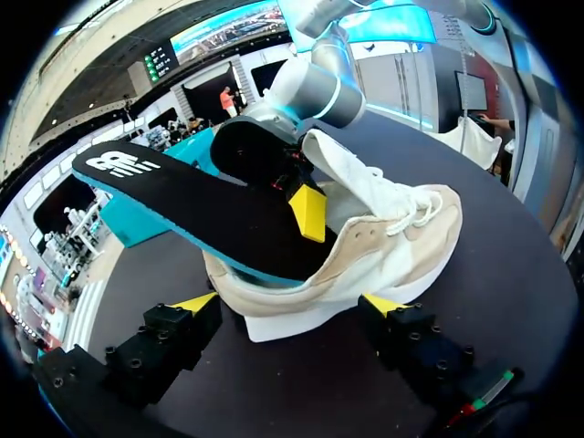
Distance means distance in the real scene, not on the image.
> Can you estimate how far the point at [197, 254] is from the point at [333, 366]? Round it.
0.27 m
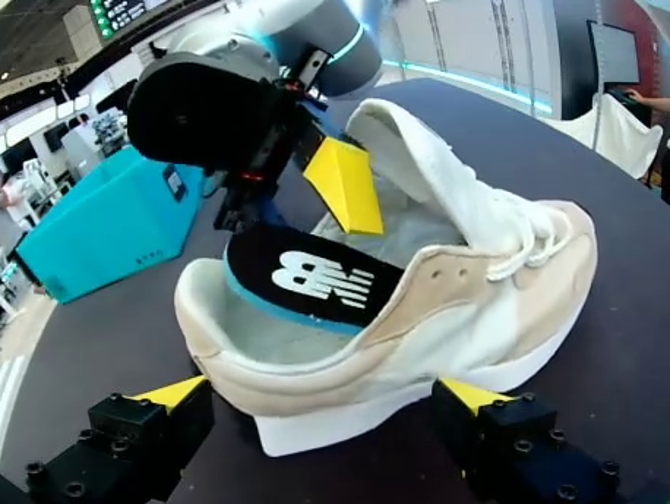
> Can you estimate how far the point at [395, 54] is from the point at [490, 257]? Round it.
6.67 m
